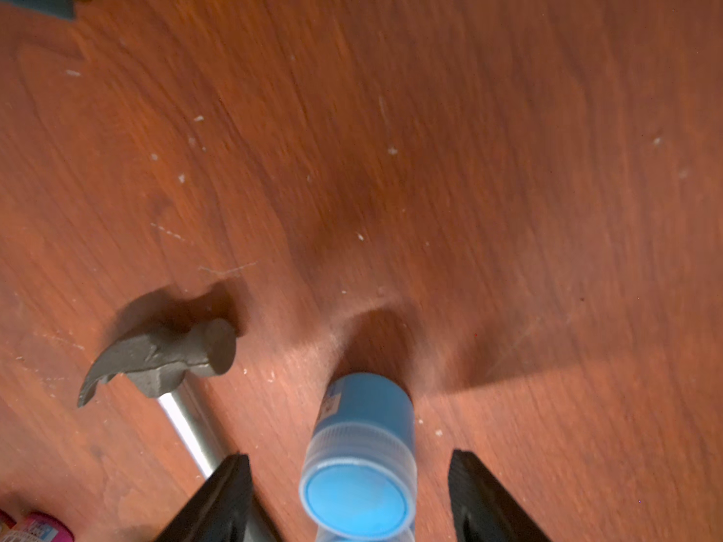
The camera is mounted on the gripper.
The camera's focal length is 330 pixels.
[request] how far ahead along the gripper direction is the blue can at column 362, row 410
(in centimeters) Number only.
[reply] 0.8
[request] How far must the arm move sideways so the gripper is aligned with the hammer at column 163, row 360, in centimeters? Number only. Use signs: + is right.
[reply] -6.0
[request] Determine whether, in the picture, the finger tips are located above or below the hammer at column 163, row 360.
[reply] below
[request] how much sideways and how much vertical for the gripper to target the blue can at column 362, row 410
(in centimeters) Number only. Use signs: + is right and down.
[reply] [+0.3, -1.5]
